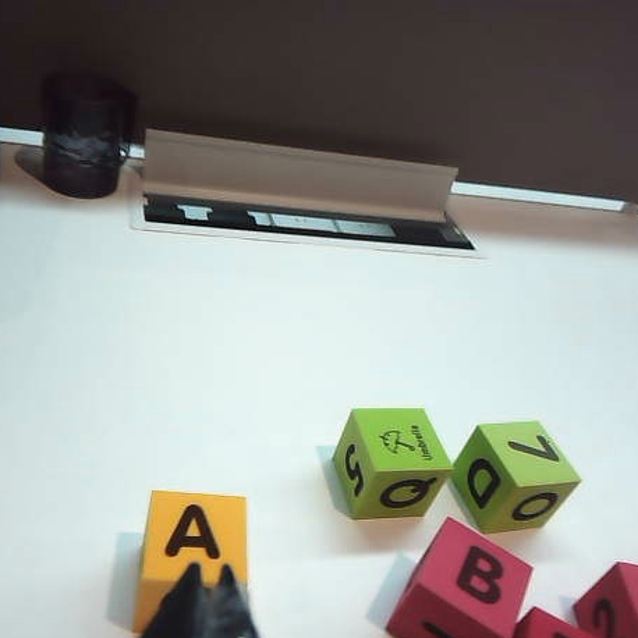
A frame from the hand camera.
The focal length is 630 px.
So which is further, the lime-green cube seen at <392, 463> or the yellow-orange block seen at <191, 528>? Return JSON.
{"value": "lime-green cube"}
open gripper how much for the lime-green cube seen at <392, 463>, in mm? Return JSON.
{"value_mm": 74}
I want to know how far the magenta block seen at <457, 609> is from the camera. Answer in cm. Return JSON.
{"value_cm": 31.3}
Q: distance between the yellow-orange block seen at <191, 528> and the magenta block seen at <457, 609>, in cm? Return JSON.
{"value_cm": 13.7}
